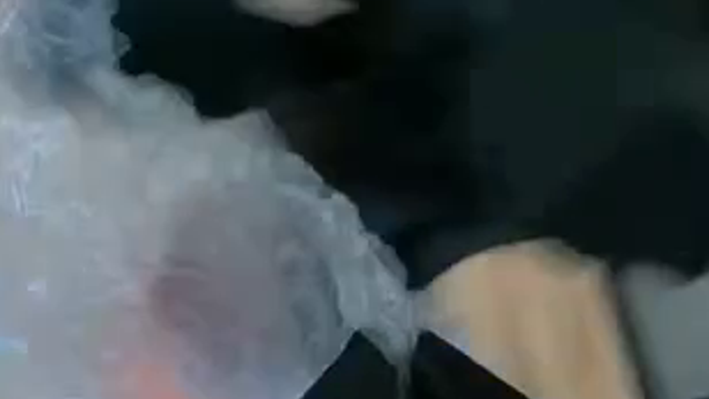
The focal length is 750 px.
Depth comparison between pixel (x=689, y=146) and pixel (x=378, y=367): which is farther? Pixel (x=689, y=146), I'd say.
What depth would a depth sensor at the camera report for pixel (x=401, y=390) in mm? 92 mm, roughly.
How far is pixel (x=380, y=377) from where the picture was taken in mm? Close to 87 mm.
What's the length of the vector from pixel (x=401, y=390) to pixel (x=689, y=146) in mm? I get 59 mm.
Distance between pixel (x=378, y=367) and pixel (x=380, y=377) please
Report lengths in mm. Just about 3 mm.
